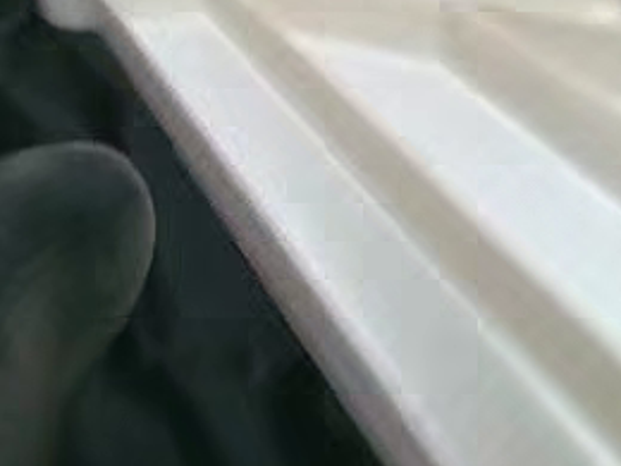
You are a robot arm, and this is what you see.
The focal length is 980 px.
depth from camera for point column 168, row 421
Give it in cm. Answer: 26.0
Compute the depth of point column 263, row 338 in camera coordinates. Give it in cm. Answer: 27.6
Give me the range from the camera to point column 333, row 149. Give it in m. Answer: 0.315
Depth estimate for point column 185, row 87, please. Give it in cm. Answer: 36.3
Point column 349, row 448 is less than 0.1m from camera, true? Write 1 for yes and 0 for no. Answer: 0
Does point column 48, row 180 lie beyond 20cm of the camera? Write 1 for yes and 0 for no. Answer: 0
